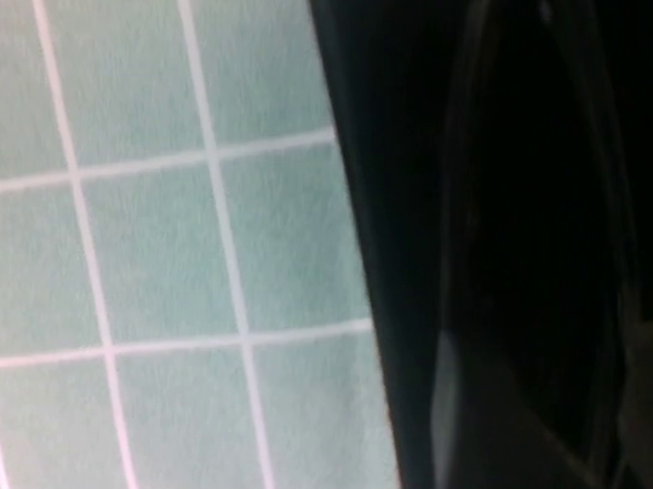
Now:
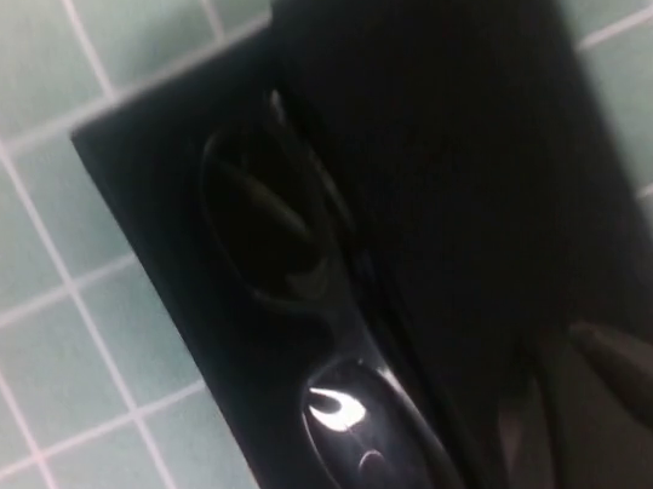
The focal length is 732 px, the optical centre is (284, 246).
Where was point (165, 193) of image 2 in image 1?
[388, 65]
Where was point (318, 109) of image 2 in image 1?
out of view
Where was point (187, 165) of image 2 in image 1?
[435, 33]
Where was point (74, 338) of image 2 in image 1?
[193, 222]
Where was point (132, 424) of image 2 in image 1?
[235, 348]
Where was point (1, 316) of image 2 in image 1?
[110, 168]
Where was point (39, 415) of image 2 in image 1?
[123, 303]
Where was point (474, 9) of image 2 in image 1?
out of view
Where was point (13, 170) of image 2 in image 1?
out of view
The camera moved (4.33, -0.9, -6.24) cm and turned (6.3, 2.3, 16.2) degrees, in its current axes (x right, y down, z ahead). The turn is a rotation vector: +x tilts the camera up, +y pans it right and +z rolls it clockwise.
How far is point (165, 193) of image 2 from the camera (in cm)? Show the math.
In image 1: (388, 65)
Lens distortion: small
Without the rotation = (388, 65) rotated by (-6.3, -2.3, -16.2) degrees = (315, 131)
Parallax in x = 315 − 165 = 150 px
Pixels from centre = 315 − 284 = 31 px
Depth = (focal length × move right − pixels from centre × move ahead) / parallax = (732 × 4.33 − 31 × (-6.24)) / 150 = (3169.56 − (-193.44)) / 150 = 3363 / 150 = 22.4 cm
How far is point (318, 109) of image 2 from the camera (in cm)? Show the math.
In image 1: out of view, so can't triangulate
Depth by eye ≈ 21.3 cm
